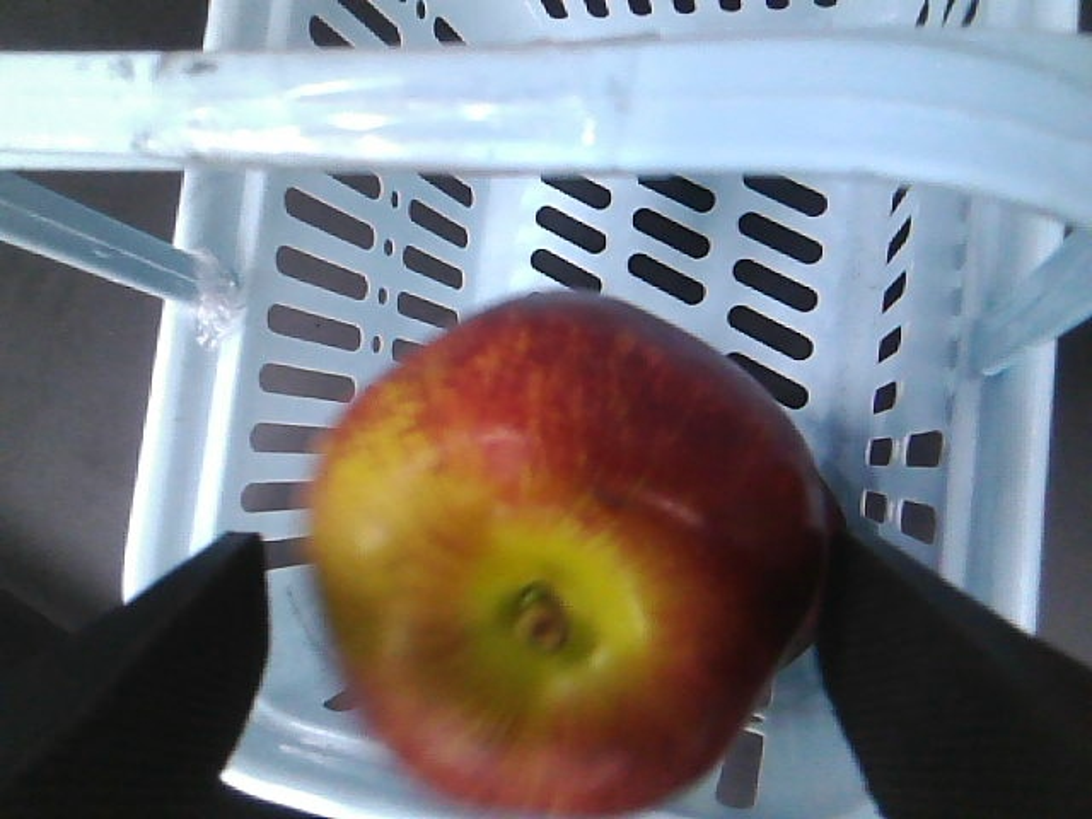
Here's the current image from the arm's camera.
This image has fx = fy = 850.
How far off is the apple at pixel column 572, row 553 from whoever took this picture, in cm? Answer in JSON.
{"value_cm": 10.9}

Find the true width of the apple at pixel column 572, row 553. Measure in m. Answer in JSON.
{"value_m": 0.067}

